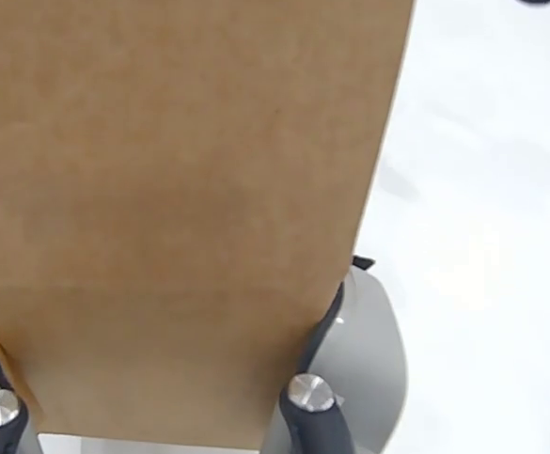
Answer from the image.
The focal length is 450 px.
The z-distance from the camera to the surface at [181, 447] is 17.0 cm.
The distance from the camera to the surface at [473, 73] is 36.4 cm.
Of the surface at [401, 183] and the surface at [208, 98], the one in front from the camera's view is the surface at [208, 98].
